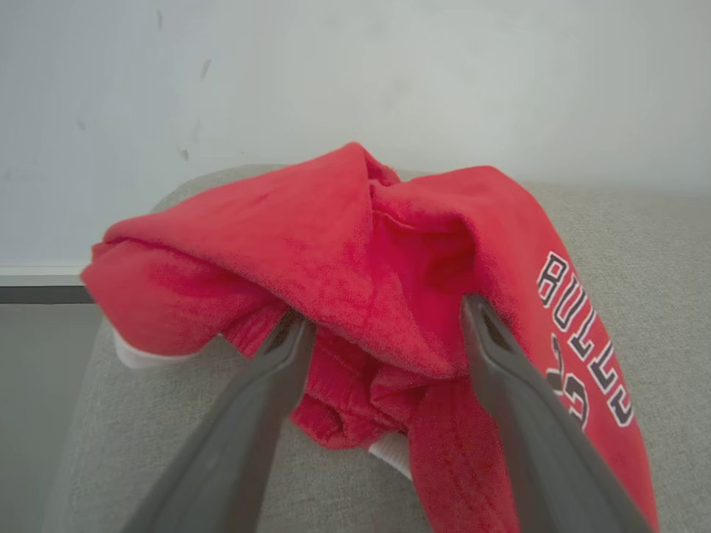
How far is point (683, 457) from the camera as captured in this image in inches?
5.10

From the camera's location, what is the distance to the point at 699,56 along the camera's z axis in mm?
342

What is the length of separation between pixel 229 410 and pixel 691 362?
0.228 m

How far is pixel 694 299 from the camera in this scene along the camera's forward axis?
7.88 inches

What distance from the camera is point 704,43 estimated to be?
0.332 m

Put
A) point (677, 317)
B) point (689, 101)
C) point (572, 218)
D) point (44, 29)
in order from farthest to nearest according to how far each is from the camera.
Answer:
1. point (689, 101)
2. point (44, 29)
3. point (572, 218)
4. point (677, 317)

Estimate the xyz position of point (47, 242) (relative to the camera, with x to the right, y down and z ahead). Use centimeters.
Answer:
(-36.9, -2.8, 46.7)

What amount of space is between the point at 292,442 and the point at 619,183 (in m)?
0.537

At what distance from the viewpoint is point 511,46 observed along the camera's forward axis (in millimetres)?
340

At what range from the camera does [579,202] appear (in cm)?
26.8

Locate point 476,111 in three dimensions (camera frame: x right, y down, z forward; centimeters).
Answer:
(13.0, -16.7, 38.3)

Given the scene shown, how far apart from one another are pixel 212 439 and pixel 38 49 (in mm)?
412

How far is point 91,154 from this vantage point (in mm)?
396

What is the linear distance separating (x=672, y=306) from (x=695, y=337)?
2.3cm

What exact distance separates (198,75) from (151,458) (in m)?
0.332

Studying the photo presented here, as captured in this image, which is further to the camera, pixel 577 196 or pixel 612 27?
pixel 612 27

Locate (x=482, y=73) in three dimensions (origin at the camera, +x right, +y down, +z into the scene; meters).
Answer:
(0.127, -0.193, 0.358)

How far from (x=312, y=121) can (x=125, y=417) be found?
319mm

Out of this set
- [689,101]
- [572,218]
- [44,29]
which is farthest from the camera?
[689,101]

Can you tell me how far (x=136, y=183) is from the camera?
16.62 inches

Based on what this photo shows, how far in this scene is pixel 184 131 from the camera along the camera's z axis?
0.385 meters

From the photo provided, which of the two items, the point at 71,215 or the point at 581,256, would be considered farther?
the point at 71,215

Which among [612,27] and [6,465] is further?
[6,465]
